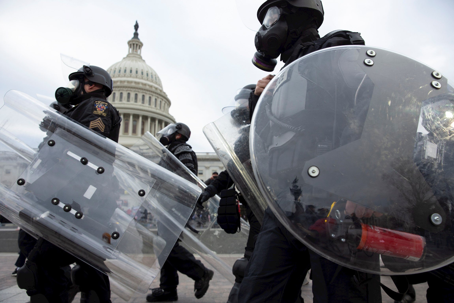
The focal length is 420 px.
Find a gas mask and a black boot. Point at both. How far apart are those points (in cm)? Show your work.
Gas mask: at (270, 39), depth ≈ 182.3 cm
Black boot: at (203, 284), depth ≈ 275.9 cm
Offset across the image ≈ 139.8 cm
Depth offset = 275.9 − 182.3 = 93.6 cm
Straight-line distance = √(offset across the image² + depth offset²) = √(139.8² + 93.6²) = 168.2 cm
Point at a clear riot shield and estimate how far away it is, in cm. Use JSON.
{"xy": [200, 219], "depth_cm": 293.3}
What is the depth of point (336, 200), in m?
1.339
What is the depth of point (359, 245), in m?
1.340
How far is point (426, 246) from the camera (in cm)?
130.7
